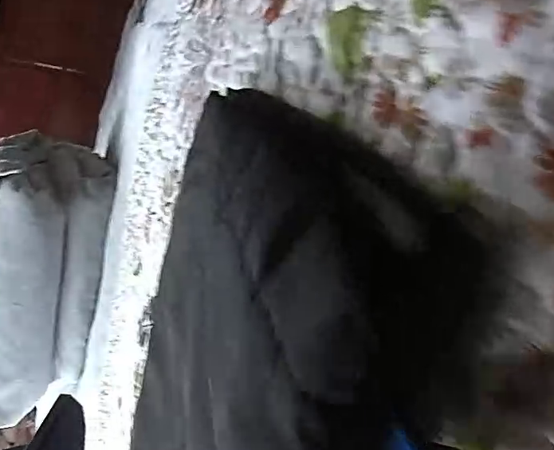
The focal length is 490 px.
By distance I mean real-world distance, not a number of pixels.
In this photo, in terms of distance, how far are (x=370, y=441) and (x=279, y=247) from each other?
0.188 ft

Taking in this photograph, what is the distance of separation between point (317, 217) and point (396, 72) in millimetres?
56

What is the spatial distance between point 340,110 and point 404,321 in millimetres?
84

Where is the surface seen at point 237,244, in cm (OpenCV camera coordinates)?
(-1.3, 0.7, 16.1)

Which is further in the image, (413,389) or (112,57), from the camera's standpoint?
(112,57)

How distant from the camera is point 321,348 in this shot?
0.11 m

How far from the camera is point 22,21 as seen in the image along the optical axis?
165.1cm

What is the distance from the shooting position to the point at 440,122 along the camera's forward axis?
12.5cm

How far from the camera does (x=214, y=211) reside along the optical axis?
19.1 centimetres

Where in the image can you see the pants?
(249, 286)

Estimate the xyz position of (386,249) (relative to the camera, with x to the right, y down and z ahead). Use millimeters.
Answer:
(27, 6, 119)

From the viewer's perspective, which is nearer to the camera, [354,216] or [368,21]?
[354,216]

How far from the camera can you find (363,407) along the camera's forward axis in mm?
107

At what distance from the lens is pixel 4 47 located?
5.486 ft

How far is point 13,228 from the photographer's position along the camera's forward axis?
1.00 metres

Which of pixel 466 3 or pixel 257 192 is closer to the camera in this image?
pixel 466 3

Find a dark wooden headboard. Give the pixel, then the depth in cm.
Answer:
[59,46], 171.9 cm

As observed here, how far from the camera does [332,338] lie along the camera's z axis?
0.11 meters

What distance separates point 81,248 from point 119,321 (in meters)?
0.39
